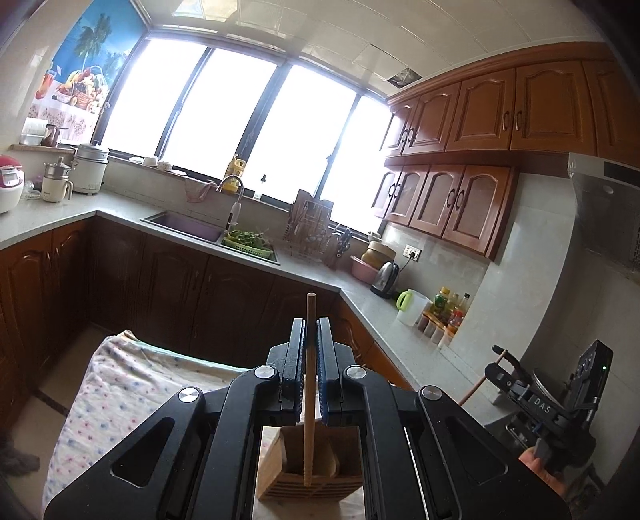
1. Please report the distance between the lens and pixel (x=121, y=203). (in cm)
Approximately 118 centimetres.
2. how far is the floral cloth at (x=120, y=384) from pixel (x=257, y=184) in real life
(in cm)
Approximately 167 centimetres.
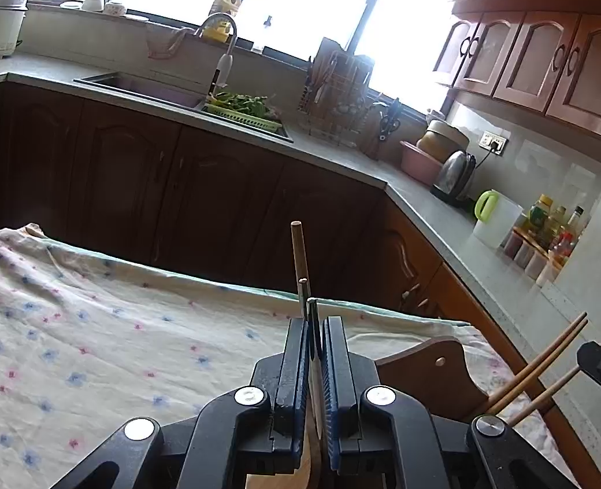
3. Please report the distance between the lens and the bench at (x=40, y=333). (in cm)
Approximately 27 centimetres.
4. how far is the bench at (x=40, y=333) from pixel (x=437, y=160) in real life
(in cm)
Approximately 152 centimetres.
